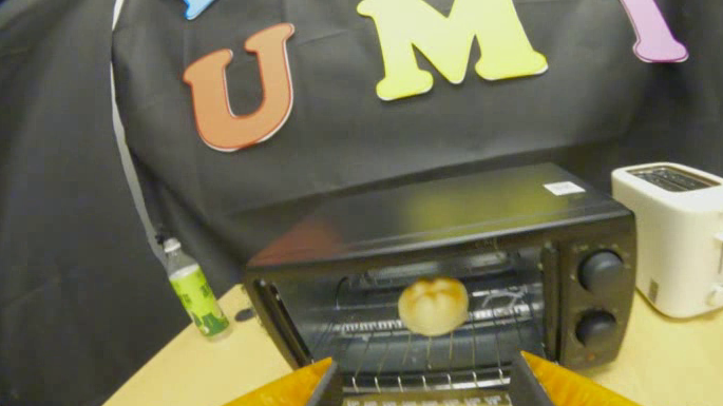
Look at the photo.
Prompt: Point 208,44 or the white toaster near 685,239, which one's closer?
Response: It's the white toaster near 685,239.

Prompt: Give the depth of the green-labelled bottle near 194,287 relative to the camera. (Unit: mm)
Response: Close to 482 mm.

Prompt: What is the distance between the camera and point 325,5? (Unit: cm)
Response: Approximately 64 cm.

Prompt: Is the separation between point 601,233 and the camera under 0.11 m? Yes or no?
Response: No.

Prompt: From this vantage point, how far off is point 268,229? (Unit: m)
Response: Depth: 0.73 m.

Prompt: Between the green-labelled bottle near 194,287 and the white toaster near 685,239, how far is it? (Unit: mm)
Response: It comes to 650 mm.

